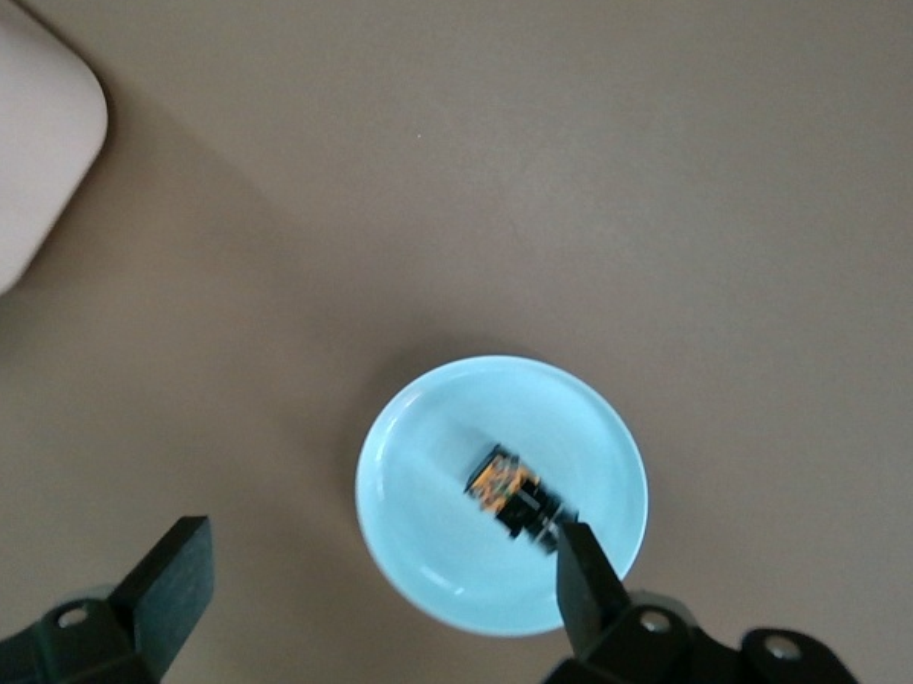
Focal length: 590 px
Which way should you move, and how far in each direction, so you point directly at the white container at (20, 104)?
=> 20.4 centimetres to the left, 15.6 centimetres up.
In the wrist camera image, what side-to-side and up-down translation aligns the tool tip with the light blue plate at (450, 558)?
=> 2.7 centimetres to the right, 12.7 centimetres down.
